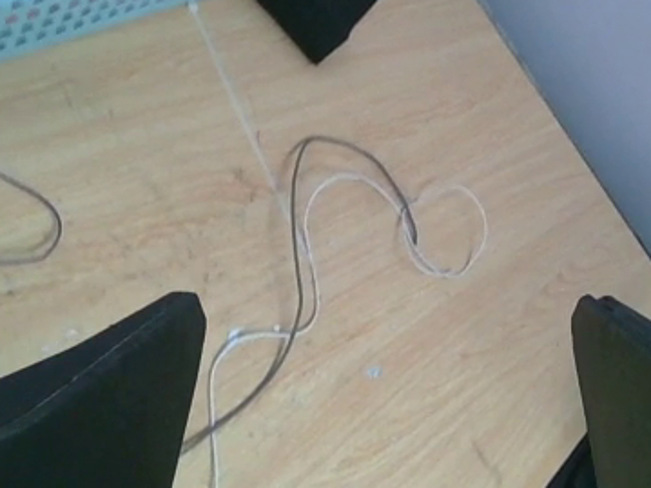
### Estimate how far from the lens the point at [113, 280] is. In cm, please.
about 46.9 cm

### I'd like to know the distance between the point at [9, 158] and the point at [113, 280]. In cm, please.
about 10.1 cm

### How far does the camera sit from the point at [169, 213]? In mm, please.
about 510 mm

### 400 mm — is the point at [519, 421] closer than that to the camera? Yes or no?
no

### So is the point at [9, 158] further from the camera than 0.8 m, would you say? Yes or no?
no

